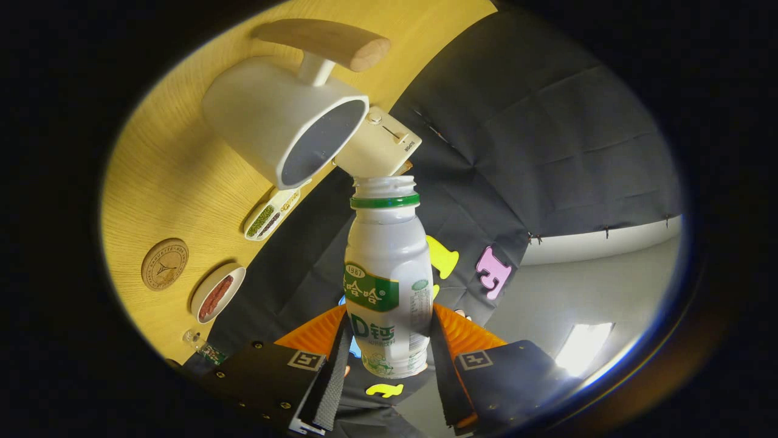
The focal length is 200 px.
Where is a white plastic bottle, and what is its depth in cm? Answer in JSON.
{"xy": [387, 269], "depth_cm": 9.9}
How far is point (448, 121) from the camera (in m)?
0.989
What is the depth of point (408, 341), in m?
0.112
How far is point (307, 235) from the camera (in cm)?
76.1
